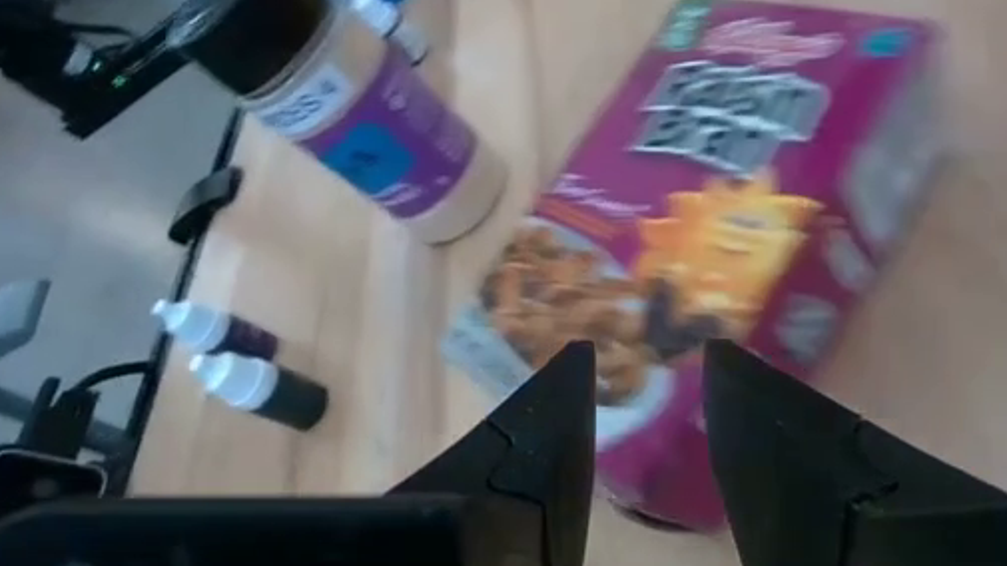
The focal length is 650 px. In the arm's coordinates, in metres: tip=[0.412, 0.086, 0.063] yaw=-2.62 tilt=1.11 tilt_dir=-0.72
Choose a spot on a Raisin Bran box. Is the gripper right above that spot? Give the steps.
Raisin Bran box: at (714, 222)
Where the gripper would land: (694, 405)
Offset right in the image ≈ 0.011 m
Offset up in the image ≈ 0.039 m
Image right, in the arm's axes = (cos(yaw), sin(yaw)) = (cos(-2.62), sin(-2.62)) = (-0.867, -0.498)
Image up, in the arm's axes = (-sin(yaw), cos(yaw)) = (0.498, -0.867)
Move = offset right · image right + offset up · image up = 0.011 · (-0.867, -0.498) + 0.039 · (0.498, -0.867) = (0.010, -0.039) m
Goal = tip + move = (0.412, 0.086) + (0.010, -0.039) = (0.422, 0.047) m
Length of the move = √(0.010² + (-0.039)²) = 0.040 m
Lined up (within 0.02 m)? 0.040 ≥ 0.02, so no
